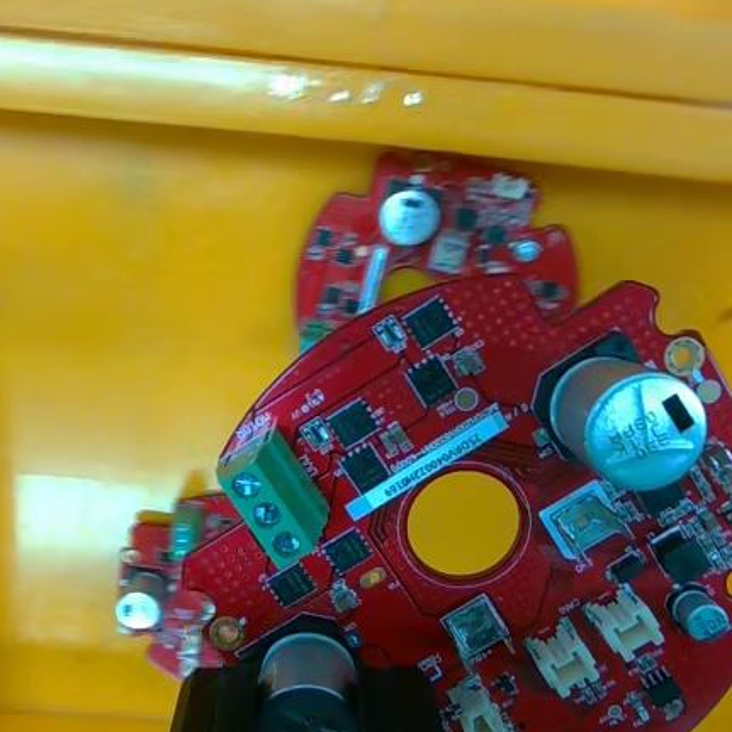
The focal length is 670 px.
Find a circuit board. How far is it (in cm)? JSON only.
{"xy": [471, 216], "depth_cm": 20.5}
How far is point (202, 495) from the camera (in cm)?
26.1
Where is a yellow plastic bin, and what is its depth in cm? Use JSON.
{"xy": [112, 104], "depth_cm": 14.3}
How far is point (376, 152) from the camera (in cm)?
20.6
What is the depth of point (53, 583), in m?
0.28
